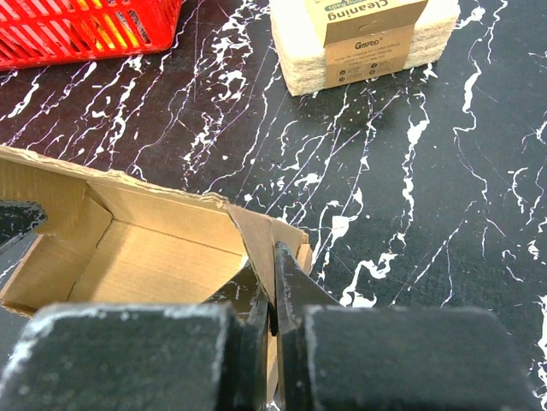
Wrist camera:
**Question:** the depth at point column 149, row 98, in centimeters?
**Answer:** Looks like 35.6cm.

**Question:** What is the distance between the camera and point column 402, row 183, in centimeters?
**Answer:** Depth: 26.8cm.

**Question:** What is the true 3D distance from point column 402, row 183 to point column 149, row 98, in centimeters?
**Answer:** Around 27.0cm.

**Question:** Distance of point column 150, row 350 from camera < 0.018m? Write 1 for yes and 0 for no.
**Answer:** 0

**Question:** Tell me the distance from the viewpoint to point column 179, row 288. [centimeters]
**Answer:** Estimated at 24.9cm.

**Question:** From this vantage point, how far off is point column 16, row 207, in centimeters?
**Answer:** 17.8cm, roughly.

